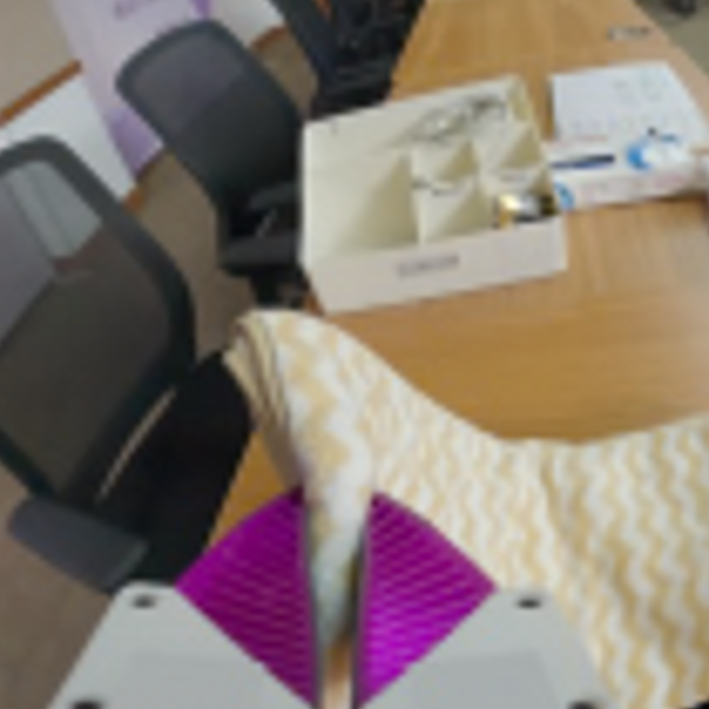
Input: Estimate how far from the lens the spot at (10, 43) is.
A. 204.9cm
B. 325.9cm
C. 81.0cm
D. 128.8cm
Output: A
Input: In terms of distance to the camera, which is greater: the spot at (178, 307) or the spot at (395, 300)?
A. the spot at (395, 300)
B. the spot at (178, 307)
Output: B
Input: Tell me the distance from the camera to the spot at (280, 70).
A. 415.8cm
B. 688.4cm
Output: A
